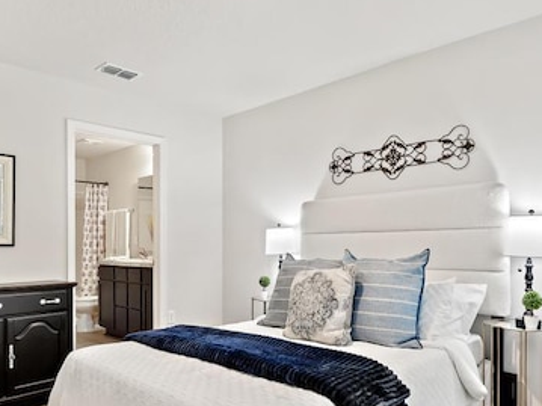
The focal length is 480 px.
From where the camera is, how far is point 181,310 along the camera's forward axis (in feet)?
15.2

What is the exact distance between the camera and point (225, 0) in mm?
2844

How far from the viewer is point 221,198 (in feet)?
16.9

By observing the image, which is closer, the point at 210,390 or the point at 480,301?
the point at 210,390

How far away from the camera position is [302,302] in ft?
8.95

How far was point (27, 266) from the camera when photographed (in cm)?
372

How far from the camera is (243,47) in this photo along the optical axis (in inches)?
136

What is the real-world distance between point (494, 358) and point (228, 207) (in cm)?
298

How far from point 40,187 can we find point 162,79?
1.31 meters

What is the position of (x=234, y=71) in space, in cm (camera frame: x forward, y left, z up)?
(391, 28, 102)

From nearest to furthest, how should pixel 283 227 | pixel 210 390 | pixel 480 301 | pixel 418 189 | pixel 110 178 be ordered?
pixel 210 390
pixel 480 301
pixel 418 189
pixel 283 227
pixel 110 178

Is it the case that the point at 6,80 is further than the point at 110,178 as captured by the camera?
No

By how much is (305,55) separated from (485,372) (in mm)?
2456

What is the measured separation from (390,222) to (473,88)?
3.46 feet

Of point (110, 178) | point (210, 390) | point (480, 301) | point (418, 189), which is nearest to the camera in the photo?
point (210, 390)

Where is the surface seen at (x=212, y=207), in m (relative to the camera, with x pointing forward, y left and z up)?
(5.04, 0.61, -0.06)

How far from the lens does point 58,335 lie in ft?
11.3

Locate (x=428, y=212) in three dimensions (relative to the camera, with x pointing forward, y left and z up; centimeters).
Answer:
(329, -109, -7)

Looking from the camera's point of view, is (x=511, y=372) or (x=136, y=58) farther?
(x=136, y=58)

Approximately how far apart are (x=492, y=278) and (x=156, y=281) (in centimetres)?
297

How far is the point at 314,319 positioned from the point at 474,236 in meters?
1.23

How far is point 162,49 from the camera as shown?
3491 mm

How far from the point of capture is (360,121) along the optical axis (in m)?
3.93
